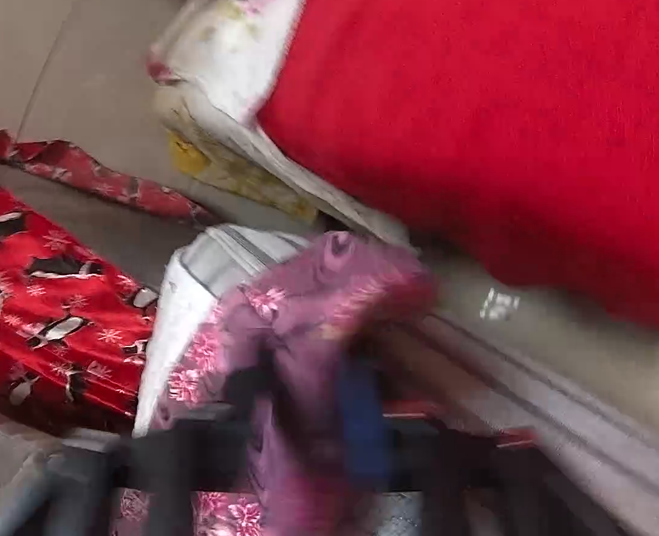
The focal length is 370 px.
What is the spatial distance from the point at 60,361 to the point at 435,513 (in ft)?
1.094

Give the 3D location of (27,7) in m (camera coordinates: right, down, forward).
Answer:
(-0.437, -0.375, 0.303)

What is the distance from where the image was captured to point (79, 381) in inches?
10.50

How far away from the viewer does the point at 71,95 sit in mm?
411

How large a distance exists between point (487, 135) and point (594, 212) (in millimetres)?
52

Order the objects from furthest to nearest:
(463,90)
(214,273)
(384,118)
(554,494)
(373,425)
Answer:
1. (214,273)
2. (384,118)
3. (463,90)
4. (373,425)
5. (554,494)

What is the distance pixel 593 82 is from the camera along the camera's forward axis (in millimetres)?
96

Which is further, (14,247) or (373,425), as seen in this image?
(14,247)

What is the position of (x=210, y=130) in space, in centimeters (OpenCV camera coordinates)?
(-11.1, -12.8, 32.0)

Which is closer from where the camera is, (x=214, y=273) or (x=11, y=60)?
(x=214, y=273)

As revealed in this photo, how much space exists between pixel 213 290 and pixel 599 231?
0.191 metres

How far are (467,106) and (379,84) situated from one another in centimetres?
5.0

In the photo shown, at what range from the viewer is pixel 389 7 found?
0.159 metres

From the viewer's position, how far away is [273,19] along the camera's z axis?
0.226 metres

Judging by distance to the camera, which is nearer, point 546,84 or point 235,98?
point 546,84

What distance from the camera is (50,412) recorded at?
25.0cm

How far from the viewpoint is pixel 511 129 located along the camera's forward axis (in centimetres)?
12.2

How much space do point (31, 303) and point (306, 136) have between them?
0.884 feet

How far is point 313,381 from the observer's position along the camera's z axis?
0.097m

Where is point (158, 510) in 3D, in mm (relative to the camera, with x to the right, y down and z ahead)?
(-28, 43, 50)

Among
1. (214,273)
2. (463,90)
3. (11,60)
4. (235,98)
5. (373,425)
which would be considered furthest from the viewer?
(11,60)

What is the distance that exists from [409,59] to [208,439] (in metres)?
0.170

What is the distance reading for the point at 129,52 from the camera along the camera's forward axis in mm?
447
